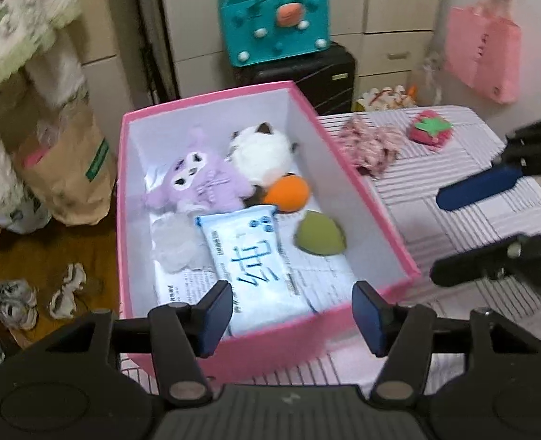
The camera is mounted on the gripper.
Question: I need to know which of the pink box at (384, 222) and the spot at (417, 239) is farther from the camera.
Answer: The spot at (417, 239).

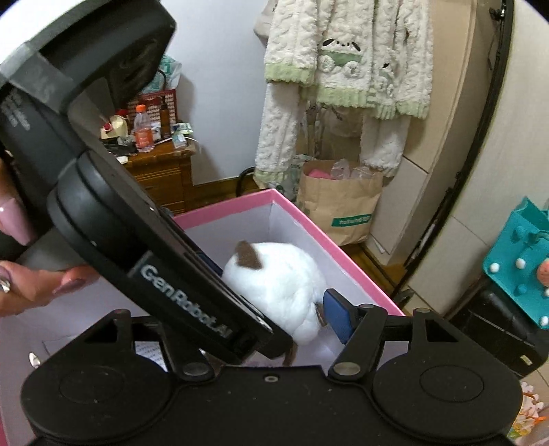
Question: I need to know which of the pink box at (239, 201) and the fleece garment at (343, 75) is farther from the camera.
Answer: The fleece garment.

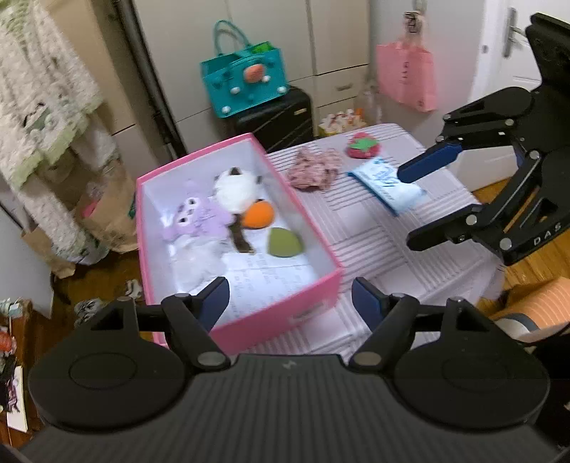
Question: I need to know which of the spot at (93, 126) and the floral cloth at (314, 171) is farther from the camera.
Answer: The spot at (93, 126).

